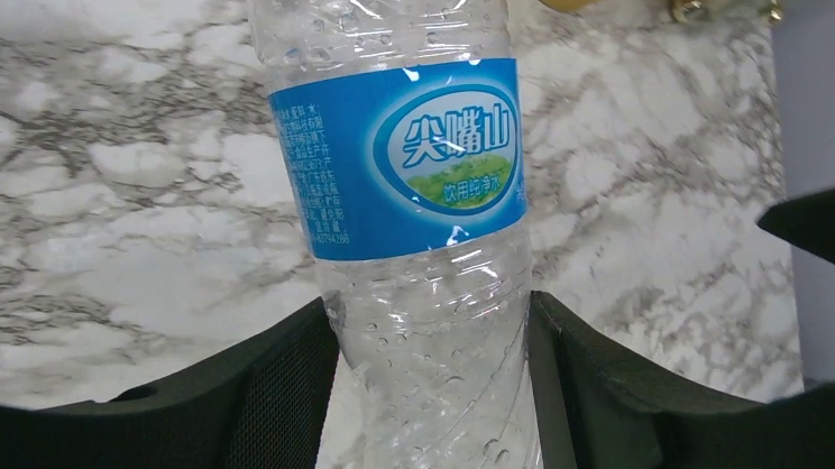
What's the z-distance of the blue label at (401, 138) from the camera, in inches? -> around 3.9 in
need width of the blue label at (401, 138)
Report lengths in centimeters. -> around 5.3 cm
